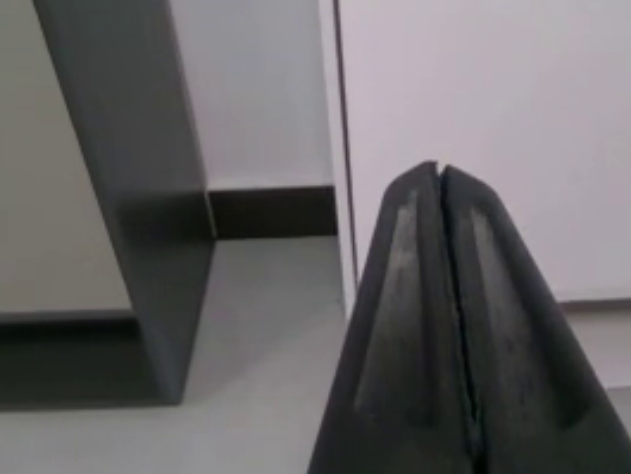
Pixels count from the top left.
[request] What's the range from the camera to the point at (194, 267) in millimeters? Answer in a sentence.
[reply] The distance between the lens and the point at (194, 267) is 1003 mm.
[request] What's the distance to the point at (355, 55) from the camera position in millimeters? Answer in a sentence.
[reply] The z-distance from the camera to the point at (355, 55) is 611 mm.
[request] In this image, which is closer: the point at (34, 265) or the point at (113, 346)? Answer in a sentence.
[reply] Between the point at (34, 265) and the point at (113, 346), the one more in the foreground is the point at (34, 265).
